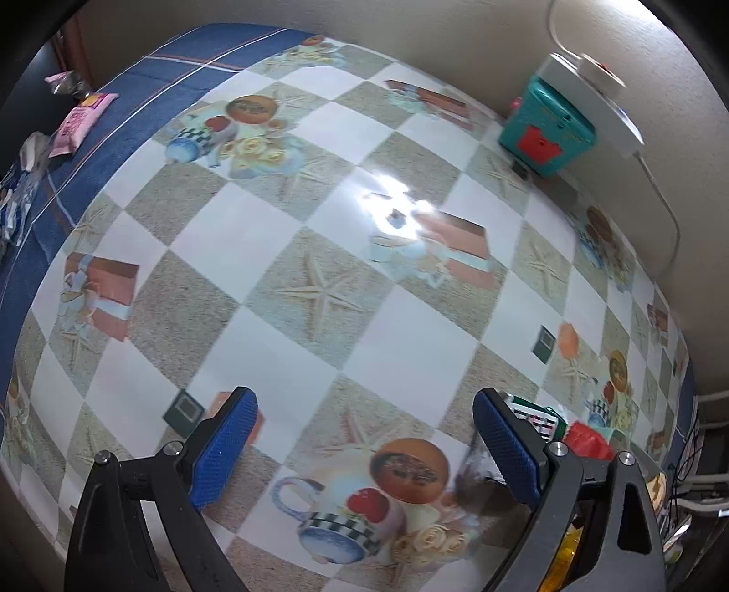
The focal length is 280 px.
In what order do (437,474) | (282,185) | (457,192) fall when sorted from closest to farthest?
1. (437,474)
2. (282,185)
3. (457,192)

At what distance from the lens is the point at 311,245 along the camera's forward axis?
16.1 cm

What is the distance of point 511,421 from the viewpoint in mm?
83

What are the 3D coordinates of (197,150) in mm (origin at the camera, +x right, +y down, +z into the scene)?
(-128, -126, 161)

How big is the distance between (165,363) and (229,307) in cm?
5.2

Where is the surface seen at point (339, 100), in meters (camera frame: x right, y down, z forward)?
(-0.021, -0.190, 0.197)

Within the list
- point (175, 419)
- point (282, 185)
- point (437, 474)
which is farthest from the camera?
point (282, 185)

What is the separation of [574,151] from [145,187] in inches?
14.52

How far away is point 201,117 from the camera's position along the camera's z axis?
16.9cm

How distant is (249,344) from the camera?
142mm

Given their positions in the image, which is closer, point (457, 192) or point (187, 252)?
point (187, 252)

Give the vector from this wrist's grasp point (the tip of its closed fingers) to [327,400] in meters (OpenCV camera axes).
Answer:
(-0.019, 0.012, 0.013)

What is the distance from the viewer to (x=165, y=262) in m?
0.141

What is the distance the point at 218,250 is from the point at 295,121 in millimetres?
125

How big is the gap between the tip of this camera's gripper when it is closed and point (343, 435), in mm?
34

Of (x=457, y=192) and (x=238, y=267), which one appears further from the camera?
(x=457, y=192)

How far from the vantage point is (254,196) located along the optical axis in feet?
0.529

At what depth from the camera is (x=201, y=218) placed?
15.2cm

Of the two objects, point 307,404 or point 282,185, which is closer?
point 307,404

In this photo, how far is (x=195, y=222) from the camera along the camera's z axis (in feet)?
0.493

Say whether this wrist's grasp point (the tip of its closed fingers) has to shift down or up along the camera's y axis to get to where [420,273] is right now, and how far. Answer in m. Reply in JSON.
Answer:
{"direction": "up", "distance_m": 0.060}

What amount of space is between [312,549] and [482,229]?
244mm

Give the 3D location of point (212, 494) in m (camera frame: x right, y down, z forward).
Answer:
(-0.046, 0.056, 0.064)

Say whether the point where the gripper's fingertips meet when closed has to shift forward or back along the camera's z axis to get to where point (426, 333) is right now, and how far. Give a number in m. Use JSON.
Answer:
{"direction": "forward", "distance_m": 0.032}

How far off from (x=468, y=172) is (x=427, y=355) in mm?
157

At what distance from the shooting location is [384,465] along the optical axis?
140 millimetres

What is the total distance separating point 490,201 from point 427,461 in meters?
0.198
